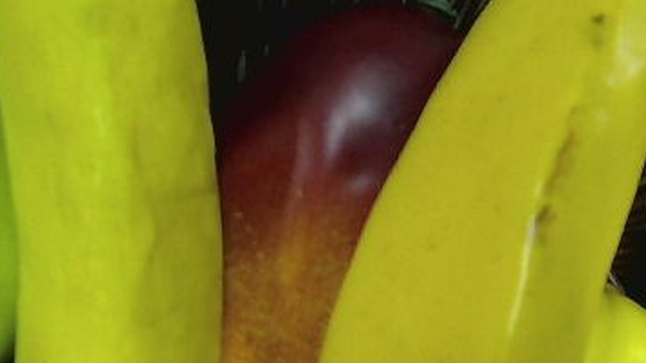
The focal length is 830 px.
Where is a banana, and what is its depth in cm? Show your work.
Location: (470, 295)
Edge pixels: (367, 224), (601, 292)
Apparent size = √((601 - 367)² + (292 - 224)²) = 244 px
Real size ≈ 3.8 cm
Distance from the camera = focal length · real size / apparent size = 830 · 3.8 / 244 = 12.9 cm
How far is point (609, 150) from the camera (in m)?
0.12
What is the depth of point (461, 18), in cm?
20.7
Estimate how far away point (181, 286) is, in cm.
16.3
